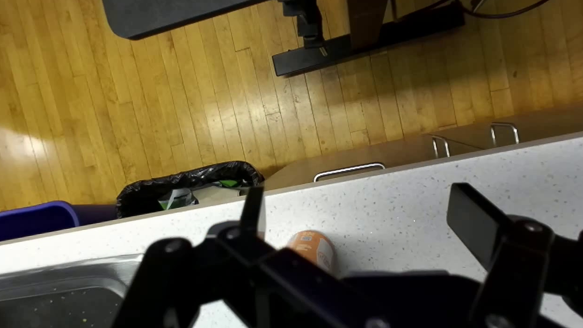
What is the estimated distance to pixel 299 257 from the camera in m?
0.097

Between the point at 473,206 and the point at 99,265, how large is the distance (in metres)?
0.447

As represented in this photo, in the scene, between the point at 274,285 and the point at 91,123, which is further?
the point at 91,123

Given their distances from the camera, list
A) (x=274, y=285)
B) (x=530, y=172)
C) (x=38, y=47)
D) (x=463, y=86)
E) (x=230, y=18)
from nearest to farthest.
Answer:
(x=274, y=285) < (x=530, y=172) < (x=463, y=86) < (x=230, y=18) < (x=38, y=47)

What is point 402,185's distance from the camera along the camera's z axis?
36.1 cm

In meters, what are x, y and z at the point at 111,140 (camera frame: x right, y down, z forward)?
(-0.718, -0.095, 1.373)

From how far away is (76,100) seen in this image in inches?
54.21

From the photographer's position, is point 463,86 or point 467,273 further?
point 463,86

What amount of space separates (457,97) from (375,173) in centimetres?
90.9

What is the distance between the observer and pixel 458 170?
34.9 centimetres

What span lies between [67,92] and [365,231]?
4.756 ft

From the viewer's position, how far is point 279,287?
0.283 ft

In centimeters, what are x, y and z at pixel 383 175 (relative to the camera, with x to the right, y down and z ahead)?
(9.7, 1.2, 36.2)

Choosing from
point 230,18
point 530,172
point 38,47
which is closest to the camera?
point 530,172

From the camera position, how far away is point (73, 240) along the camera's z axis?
1.450ft

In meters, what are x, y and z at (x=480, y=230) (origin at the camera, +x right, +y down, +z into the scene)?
(0.074, 0.026, 0.134)

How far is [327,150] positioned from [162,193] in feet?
1.943

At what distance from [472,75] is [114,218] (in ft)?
3.923

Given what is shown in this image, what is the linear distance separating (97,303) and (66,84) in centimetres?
123.4

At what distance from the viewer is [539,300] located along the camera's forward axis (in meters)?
0.080

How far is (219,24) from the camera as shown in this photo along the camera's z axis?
124.6cm

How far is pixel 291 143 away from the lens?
1246 millimetres

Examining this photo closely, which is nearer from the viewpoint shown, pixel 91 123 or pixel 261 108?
pixel 261 108
